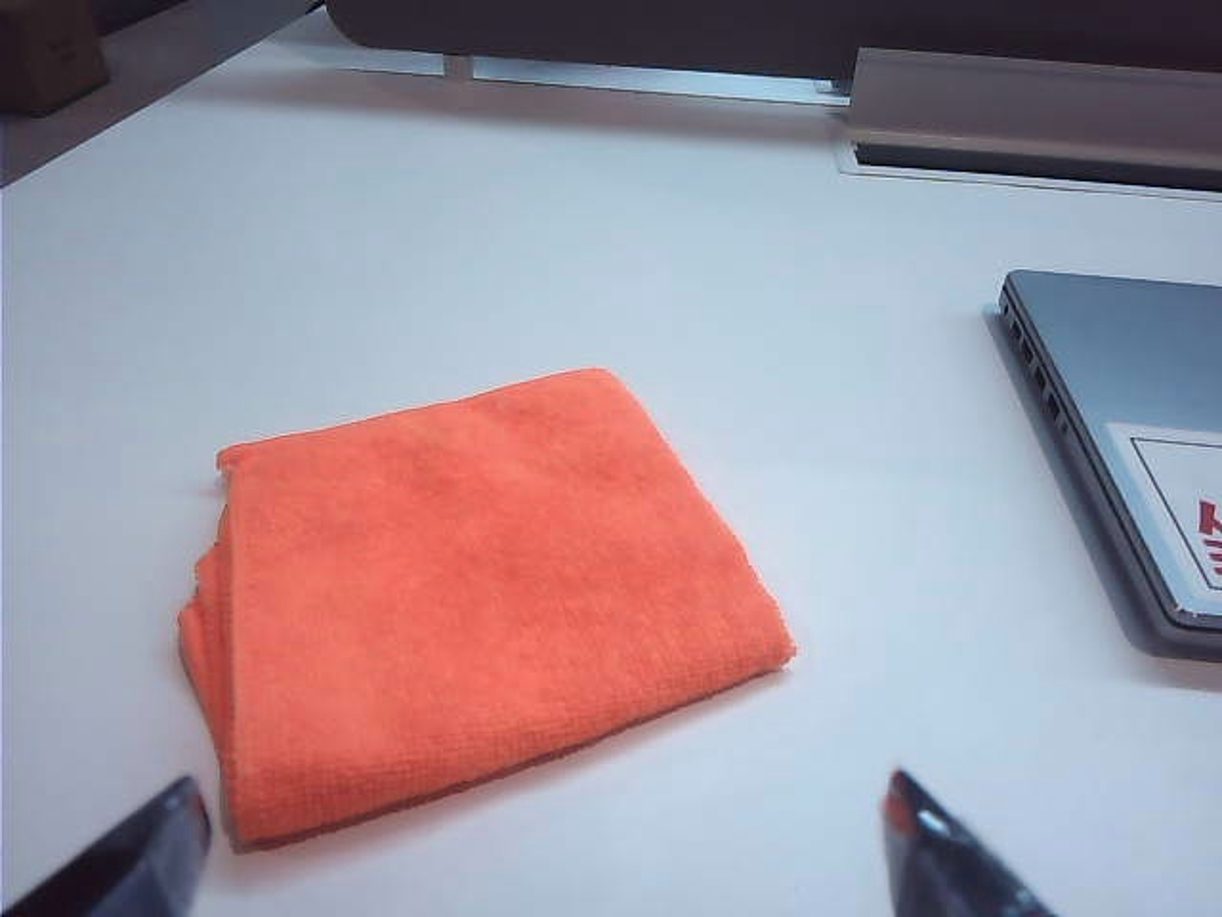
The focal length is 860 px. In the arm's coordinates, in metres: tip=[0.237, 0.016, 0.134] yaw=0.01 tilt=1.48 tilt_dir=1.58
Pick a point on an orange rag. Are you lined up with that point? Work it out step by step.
Orange rag: at (476, 593)
Where the gripper would land if lowered straight down: below the image
Gap right in the image ≈ -0.036 m
Gap up in the image ≈ 0.133 m
Image right, in the arm's axes = (cos(yaw), sin(yaw)) = (cos(0.01), sin(0.01)) = (1.000, 0.010)
Image up, in the arm's axes = (-sin(yaw), cos(yaw)) = (-0.010, 1.000)
Move = gap right * image right + gap up * image up = -0.036 * (1.000, 0.010) + 0.133 * (-0.010, 1.000) = (-0.037, 0.133) m
Goal = tip + move = (0.237, 0.016) + (-0.037, 0.133) = (0.200, 0.149) m
Distance to move = sqrt((-0.037)^2 + 0.133^2) = 0.138 m
Lined up (within 0.02 m)? 0.138 >= 0.02, so no
